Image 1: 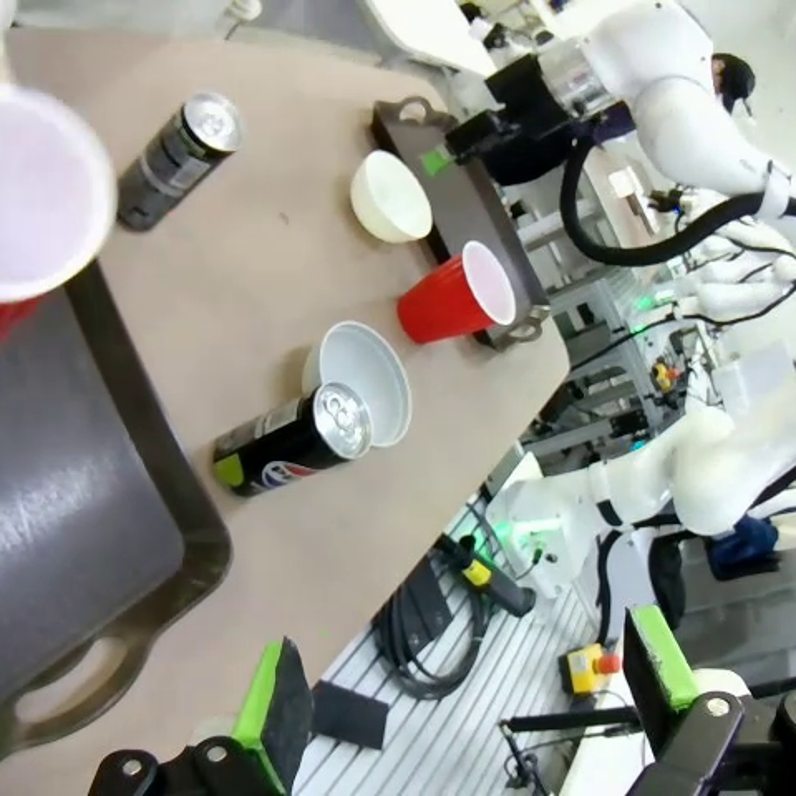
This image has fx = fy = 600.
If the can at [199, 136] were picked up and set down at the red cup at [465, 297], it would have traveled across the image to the right.
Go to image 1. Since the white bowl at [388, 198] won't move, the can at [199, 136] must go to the right in the image to meet it.
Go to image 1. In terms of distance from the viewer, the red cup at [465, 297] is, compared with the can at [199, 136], farther.
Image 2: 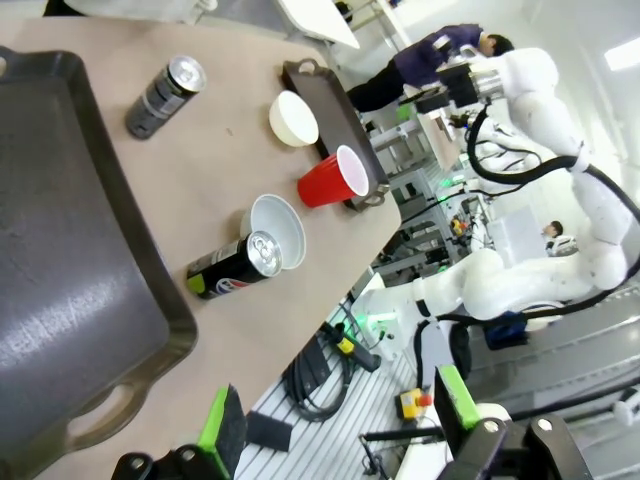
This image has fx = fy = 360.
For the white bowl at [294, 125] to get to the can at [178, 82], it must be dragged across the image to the left.
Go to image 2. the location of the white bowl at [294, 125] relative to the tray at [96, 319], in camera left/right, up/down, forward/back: 18.3 centimeters right, 29.8 centimeters up and 33.2 centimeters forward
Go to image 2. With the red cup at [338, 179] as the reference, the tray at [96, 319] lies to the left in the picture.
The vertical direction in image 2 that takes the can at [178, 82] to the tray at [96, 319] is down.
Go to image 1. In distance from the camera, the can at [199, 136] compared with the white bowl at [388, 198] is closer.
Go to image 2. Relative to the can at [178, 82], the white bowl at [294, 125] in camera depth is farther.
